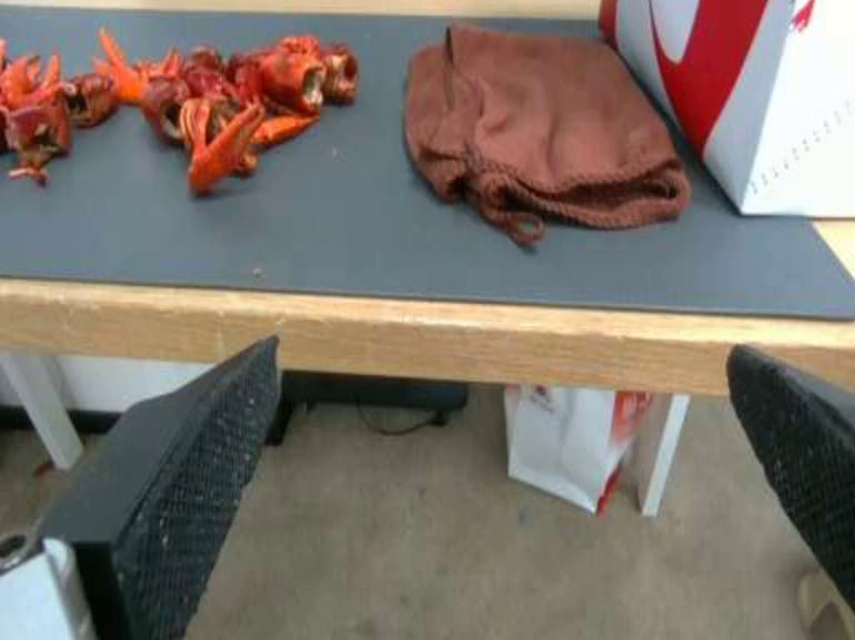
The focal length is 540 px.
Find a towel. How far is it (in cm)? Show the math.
Pixel: (542, 143)
Opposite edges: (403, 126), (679, 156)
Span in the image = sqrt((679 - 403)^2 + (156 - 126)^2) = 278 px
Physical span ≈ 15.9 cm
Depth = focal length * physical span / span in the image = 540 * 15.9 / 278 = 30.9 cm
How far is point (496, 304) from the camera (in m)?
0.223
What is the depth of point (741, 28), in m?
0.263
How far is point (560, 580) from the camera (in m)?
1.029
